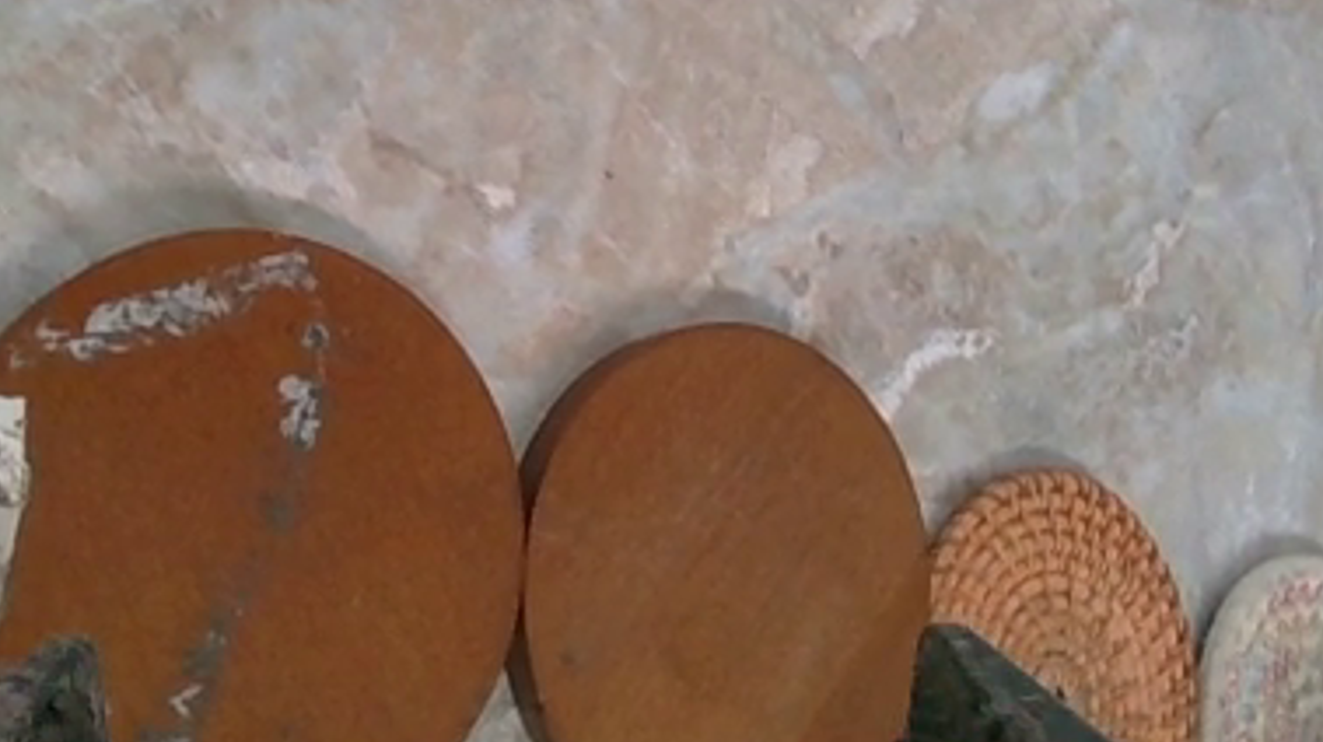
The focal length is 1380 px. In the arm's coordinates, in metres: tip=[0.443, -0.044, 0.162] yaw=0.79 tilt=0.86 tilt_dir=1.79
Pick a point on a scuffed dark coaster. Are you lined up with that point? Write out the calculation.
Scuffed dark coaster: at (218, 547)
Spot straight below the gripper: (23, 608)
Error right in the image ≈ 0.032 m
Error up in the image ≈ 0.009 m
Image right, in the arm's axes = (cos(yaw), sin(yaw)) = (cos(0.79), sin(0.79)) = (0.704, 0.710)
Image up, in the arm's axes = (-sin(yaw), cos(yaw)) = (-0.710, 0.704)
Move = error right · image right + error up · image up = 0.032 · (0.704, 0.710) + 0.009 · (-0.710, 0.704) = (0.016, 0.029) m
Target = tip + move = (0.443, -0.044) + (0.016, 0.029) = (0.459, -0.015) m
Length of the move = √(0.016² + 0.029²) = 0.033 m
Lined up (within 0.02 m)? 0.033 ≥ 0.02, so no
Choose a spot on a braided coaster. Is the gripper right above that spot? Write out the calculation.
Braided coaster: at (1321, 733)
Spot straight below the gripper: (23, 608)
Error right in the image ≈ 0.360 m
Error up in the image ≈ -0.046 m
Image right, in the arm's axes = (cos(yaw), sin(yaw)) = (cos(0.79), sin(0.79)) = (0.704, 0.710)
Image up, in the arm's axes = (-sin(yaw), cos(yaw)) = (-0.710, 0.704)
Move = error right · image right + error up · image up = 0.360 · (0.704, 0.710) + (-0.046) · (-0.710, 0.704) = (0.286, 0.223) m
Target = tip + move = (0.443, -0.044) + (0.286, 0.223) = (0.729, 0.179) m
Length of the move = √(0.286² + 0.223²) = 0.363 m
Lined up (within 0.02 m)? 0.363 ≥ 0.02, so no
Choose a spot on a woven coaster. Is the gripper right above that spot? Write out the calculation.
Woven coaster: at (1076, 600)
Spot straight below the gripper: (23, 608)
Error right in the image ≈ 0.262 m
Error up in the image ≈ -0.007 m
Image right, in the arm's axes = (cos(yaw), sin(yaw)) = (cos(0.79), sin(0.79)) = (0.704, 0.710)
Image up, in the arm's axes = (-sin(yaw), cos(yaw)) = (-0.710, 0.704)
Move = error right · image right + error up · image up = 0.262 · (0.704, 0.710) + (-0.007) · (-0.710, 0.704) = (0.189, 0.181) m
Target = tip + move = (0.443, -0.044) + (0.189, 0.181) = (0.632, 0.137) m
Length of the move = √(0.189² + 0.181²) = 0.262 m
Lined up (within 0.02 m)? 0.262 ≥ 0.02, so no
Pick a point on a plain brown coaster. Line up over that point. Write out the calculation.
Plain brown coaster: at (726, 582)
Spot straight below the gripper: (23, 608)
Error right in the image ≈ 0.142 m
Error up in the image ≈ 0.001 m
Image right, in the arm's axes = (cos(yaw), sin(yaw)) = (cos(0.79), sin(0.79)) = (0.704, 0.710)
Image up, in the arm's axes = (-sin(yaw), cos(yaw)) = (-0.710, 0.704)
Move = error right · image right + error up · image up = 0.142 · (0.704, 0.710) + 0.001 · (-0.710, 0.704) = (0.099, 0.102) m
Target = tip + move = (0.443, -0.044) + (0.099, 0.102) = (0.542, 0.058) m
Length of the move = √(0.099² + 0.102²) = 0.142 m
Lined up already (within 0.02 m)? 0.142 ≥ 0.02, so no
